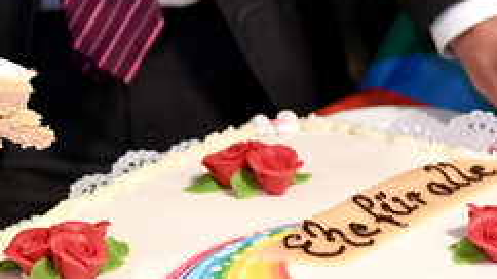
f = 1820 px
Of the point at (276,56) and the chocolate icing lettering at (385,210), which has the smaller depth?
chocolate icing lettering at (385,210)
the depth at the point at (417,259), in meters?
0.929
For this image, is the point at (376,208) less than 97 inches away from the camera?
yep
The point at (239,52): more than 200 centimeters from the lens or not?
nope
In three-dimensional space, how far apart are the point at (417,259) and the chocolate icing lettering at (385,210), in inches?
2.7
